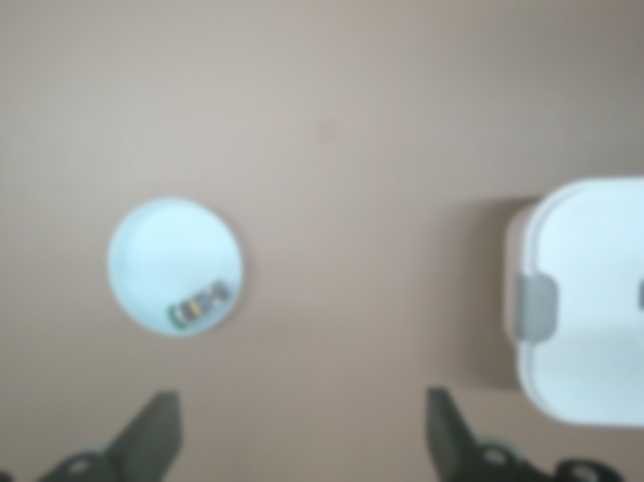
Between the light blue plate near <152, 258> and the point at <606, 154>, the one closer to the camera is the point at <606, 154>.
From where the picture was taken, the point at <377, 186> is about 53.6 centimeters away.
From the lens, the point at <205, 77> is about 54.4 centimeters away.
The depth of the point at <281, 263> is 56.1 centimeters.
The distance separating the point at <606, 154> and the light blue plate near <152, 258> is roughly 60.5 centimeters.
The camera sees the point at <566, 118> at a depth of 50.3 centimeters.
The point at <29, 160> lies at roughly 58.2 centimeters from the camera.
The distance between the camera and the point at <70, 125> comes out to 57.1 centimeters.
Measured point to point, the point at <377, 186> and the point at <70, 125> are 42.5 centimeters apart.
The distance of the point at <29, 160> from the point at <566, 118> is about 71.2 centimeters.
